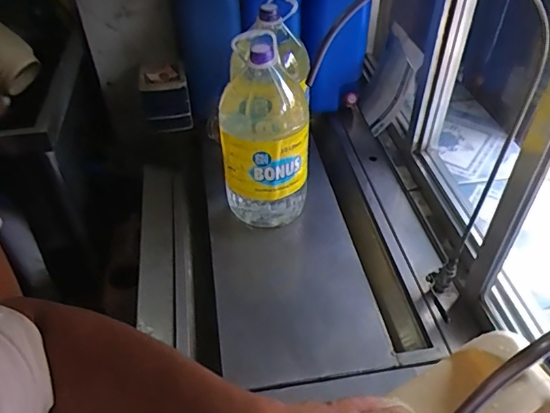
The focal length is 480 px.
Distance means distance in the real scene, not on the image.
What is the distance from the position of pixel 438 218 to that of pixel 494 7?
766 millimetres

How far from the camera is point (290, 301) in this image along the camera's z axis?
106.9 centimetres

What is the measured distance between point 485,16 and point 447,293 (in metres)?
0.981

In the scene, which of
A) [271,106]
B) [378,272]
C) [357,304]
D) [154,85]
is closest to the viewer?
[357,304]

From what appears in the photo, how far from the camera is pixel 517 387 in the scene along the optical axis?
444 mm

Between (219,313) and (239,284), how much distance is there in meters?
0.085

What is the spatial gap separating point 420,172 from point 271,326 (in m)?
0.660

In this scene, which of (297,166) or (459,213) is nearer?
(297,166)

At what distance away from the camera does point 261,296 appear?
1.081 metres

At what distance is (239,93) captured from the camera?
1075 mm

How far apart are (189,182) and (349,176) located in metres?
0.471

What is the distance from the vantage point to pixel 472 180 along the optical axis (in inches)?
54.31

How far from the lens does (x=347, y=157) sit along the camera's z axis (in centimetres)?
145.6

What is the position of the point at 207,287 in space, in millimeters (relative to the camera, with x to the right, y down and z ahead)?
(-194, 233, 1369)

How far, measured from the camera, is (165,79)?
4.995 feet

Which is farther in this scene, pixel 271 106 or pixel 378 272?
pixel 271 106

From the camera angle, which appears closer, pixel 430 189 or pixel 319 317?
pixel 319 317

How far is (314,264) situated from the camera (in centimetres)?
112.7

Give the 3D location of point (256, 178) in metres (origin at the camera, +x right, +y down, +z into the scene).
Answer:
(-0.041, -0.063, 1.087)

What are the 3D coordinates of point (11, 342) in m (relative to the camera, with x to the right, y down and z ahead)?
(-0.190, 0.098, 0.344)

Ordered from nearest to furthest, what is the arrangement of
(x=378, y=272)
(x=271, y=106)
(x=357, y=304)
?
1. (x=357, y=304)
2. (x=378, y=272)
3. (x=271, y=106)

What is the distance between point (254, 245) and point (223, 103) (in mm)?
351

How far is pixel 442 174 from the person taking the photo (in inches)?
53.31
